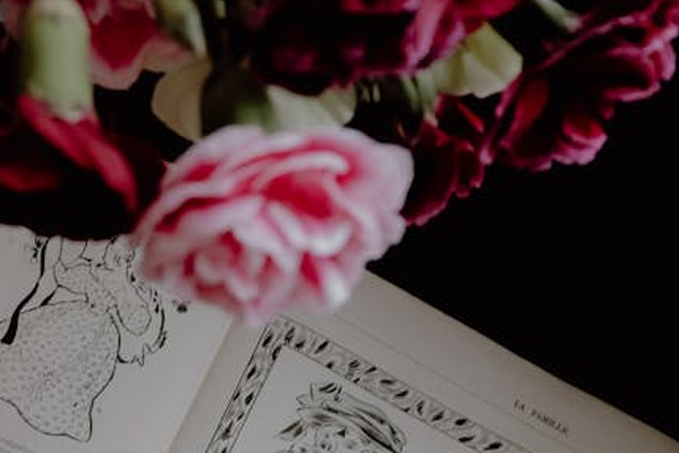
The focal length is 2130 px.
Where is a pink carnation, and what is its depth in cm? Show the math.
Pixel: (274, 217)
Endpoints: (141, 246), (409, 186)
Apparent span = √((409 − 141)² + (246 − 186)²) = 275 px
Actual span ≈ 5.8 cm
Distance from the camera = focal length × actual span ÷ apparent span = 2130 × 5.8 ÷ 275 = 44.9 cm
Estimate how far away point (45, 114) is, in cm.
44.4
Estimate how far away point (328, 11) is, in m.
0.444
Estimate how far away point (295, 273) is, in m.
0.452
